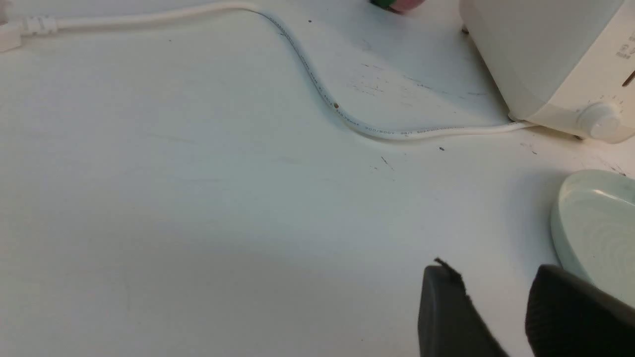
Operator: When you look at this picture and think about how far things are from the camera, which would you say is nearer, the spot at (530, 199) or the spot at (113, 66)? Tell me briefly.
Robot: The spot at (113, 66) is closest.
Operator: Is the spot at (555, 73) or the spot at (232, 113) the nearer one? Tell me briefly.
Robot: I'd say the spot at (232, 113).
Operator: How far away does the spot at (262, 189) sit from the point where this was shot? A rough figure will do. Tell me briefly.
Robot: About 25 centimeters from the camera.
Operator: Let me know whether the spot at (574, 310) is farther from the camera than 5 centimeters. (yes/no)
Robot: yes
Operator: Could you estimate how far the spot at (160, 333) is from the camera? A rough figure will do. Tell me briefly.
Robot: About 18 centimeters from the camera.
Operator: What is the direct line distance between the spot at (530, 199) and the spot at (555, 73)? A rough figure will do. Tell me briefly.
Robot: Roughly 10 centimeters.
